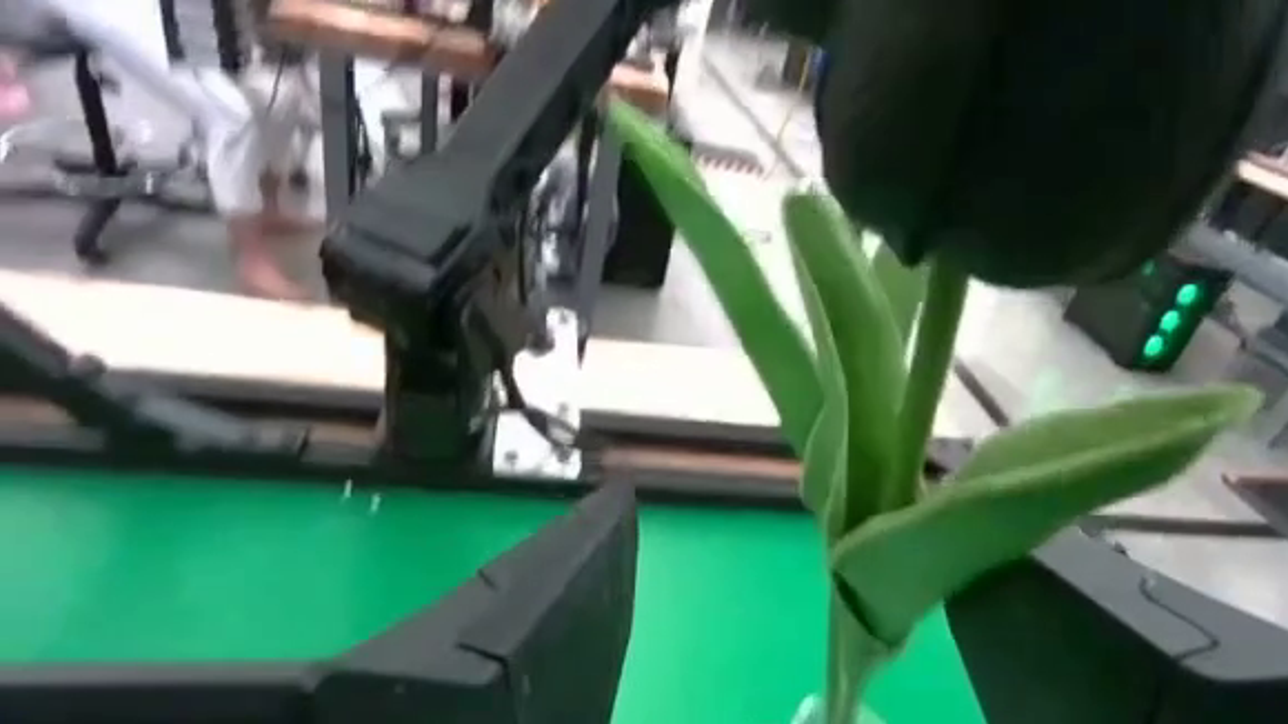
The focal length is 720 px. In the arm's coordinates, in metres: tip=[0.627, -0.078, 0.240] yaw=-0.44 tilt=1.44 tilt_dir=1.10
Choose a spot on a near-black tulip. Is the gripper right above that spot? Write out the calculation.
Near-black tulip: at (1040, 134)
Where the gripper would land: (772, 517)
Offset right in the picture ~ 0.004 m
Offset up in the picture ~ -0.025 m, ignoring height (the point only appears above the landing spot because of the viewpoint)
Picture right, in the arm's axes = (cos(yaw), sin(yaw)) = (cos(-0.44), sin(-0.44)) = (0.905, -0.426)
Picture up, in the arm's axes = (-sin(yaw), cos(yaw)) = (0.426, 0.905)
Move = offset right * picture right + offset up * picture up = 0.004 * (0.905, -0.426) + (-0.025) * (0.426, 0.905) = (-0.007, -0.024) m
Target = tip + move = (0.627, -0.078) + (-0.007, -0.024) = (0.620, -0.102) m
Distance to move = sqrt((-0.007)**2 + (-0.024)**2) = 0.025 m
Lined up (within 0.02 m)? 0.025 >= 0.02, so no
